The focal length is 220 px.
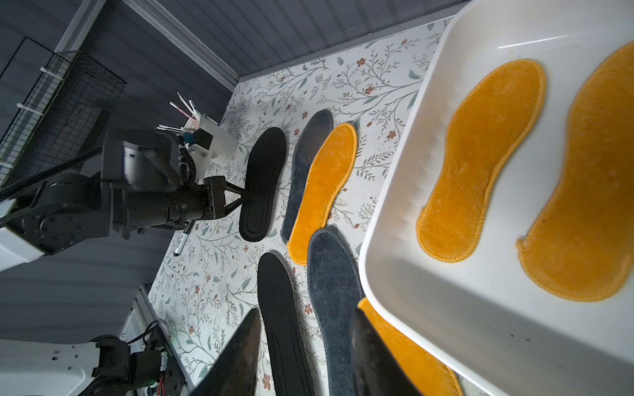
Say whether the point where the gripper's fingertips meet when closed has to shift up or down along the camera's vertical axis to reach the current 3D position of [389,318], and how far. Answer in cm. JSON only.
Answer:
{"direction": "down", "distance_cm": 5.4}

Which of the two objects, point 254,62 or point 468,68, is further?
point 254,62

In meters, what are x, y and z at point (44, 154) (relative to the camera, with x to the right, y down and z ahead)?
(-0.610, -0.085, 0.514)

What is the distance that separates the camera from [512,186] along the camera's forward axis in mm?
232

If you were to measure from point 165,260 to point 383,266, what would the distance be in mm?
675

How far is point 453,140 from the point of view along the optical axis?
0.901ft

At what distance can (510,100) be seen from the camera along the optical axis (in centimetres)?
25.1

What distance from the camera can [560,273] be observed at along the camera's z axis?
19.0cm

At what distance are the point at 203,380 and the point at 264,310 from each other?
348mm

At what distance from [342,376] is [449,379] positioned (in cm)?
11.9

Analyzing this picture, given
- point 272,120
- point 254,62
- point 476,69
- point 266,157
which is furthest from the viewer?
point 254,62

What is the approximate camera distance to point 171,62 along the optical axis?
701 millimetres

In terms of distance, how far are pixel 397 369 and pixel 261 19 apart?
2.189 feet

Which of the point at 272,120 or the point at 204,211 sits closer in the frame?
the point at 204,211

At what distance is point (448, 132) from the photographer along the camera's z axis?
0.924 ft

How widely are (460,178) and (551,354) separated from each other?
0.528ft

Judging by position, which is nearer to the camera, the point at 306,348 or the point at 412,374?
the point at 412,374

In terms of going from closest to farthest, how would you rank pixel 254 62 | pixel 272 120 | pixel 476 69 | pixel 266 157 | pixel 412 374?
pixel 412 374 → pixel 476 69 → pixel 266 157 → pixel 272 120 → pixel 254 62

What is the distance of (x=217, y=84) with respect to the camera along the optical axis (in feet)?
2.66

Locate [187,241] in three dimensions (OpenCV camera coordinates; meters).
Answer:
(-0.339, 0.125, 0.631)

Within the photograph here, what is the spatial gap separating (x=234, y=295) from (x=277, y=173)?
0.804 ft

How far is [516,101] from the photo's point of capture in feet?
0.81

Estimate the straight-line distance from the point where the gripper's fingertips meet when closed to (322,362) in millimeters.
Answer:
260

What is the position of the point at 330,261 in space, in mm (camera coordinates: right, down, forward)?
(34, 92, 328)

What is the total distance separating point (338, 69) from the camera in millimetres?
469

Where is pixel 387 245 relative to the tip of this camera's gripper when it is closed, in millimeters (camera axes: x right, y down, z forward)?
(94, 6, 167)

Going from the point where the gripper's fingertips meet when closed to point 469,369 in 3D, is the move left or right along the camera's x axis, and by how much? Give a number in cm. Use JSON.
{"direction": "right", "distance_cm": 12.0}
